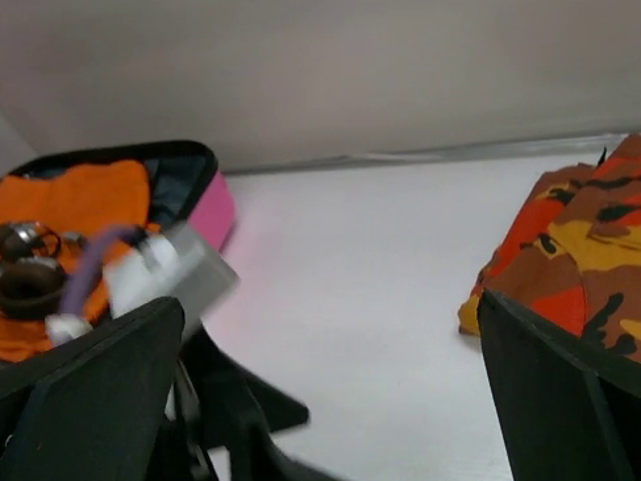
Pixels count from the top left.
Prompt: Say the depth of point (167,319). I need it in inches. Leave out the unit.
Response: 5.5

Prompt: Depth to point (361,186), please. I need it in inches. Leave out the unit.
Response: 29.4

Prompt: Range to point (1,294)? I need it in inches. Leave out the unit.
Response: 25.7

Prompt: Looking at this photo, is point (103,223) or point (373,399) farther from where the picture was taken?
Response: point (103,223)

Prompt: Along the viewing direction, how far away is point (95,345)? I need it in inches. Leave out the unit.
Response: 4.2

